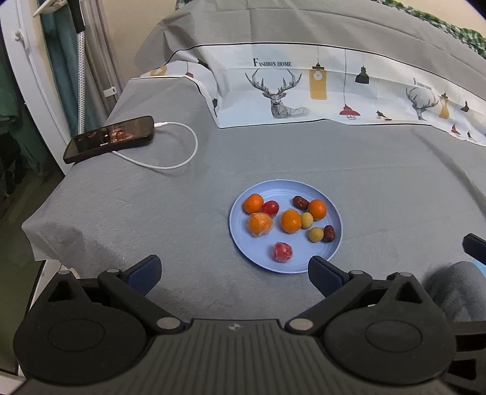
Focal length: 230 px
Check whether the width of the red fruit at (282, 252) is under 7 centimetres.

Yes

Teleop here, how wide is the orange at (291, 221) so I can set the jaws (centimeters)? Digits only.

3.5

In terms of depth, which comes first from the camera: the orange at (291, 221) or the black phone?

black phone

